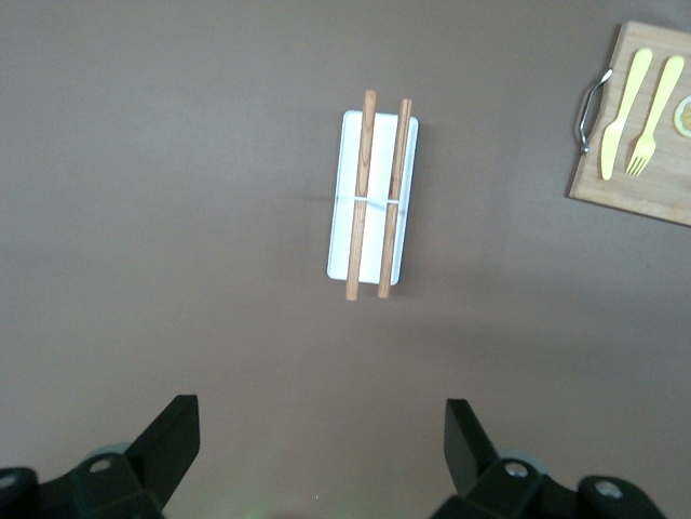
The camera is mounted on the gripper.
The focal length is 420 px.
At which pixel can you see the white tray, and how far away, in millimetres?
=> (373,233), 553 mm
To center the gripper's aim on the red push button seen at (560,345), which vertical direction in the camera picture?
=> not in view
